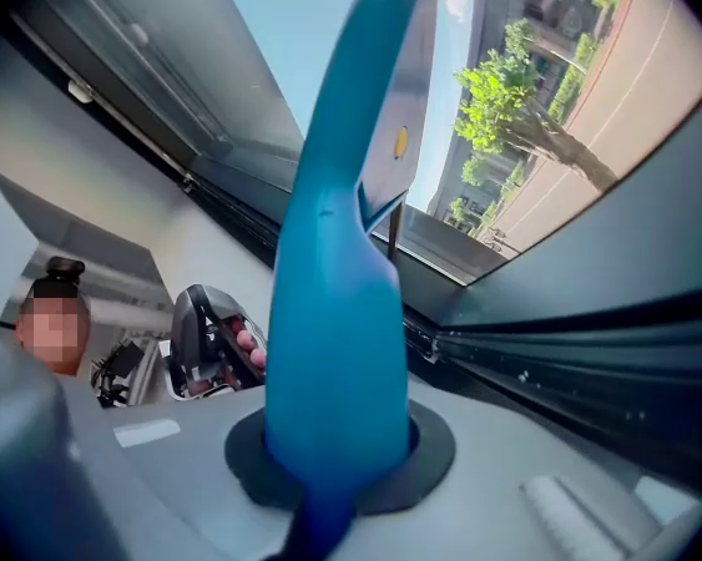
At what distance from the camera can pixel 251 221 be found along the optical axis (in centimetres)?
31.0

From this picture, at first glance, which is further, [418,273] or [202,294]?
[418,273]

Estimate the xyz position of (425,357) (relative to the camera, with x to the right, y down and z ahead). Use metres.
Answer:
(0.087, 0.090, 0.203)

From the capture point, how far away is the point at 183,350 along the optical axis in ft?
0.443

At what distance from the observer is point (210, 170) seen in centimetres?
37.6

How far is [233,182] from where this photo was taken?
33.9cm

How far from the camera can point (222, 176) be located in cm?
35.5

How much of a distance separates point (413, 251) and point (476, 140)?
129.78 inches

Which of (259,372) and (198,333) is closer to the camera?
(198,333)

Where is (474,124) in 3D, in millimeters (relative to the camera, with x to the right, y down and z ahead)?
(1807, -2286, 1988)

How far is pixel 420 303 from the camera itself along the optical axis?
0.679ft

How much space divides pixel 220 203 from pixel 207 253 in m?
0.128

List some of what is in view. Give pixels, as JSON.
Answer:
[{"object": "squeegee", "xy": [334, 277]}]

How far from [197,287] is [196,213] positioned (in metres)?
0.503

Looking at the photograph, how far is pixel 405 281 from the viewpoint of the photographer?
217 millimetres

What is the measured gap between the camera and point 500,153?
2024 mm

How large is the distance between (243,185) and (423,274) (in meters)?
0.374

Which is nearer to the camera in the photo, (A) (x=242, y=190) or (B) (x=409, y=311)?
(B) (x=409, y=311)
